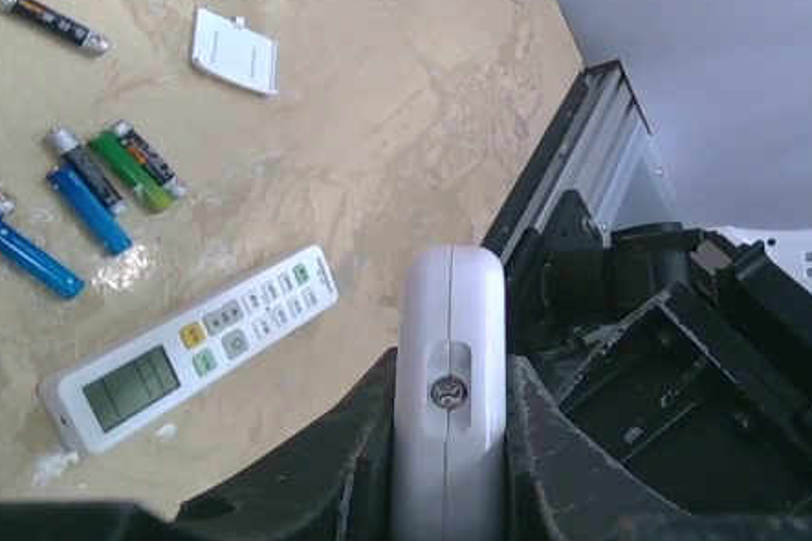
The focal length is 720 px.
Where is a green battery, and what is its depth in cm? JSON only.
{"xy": [105, 143], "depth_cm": 30.9}
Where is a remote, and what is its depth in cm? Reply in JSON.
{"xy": [112, 393], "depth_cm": 29.1}
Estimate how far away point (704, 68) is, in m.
0.721
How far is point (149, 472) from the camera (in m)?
0.318
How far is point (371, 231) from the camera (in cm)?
44.7
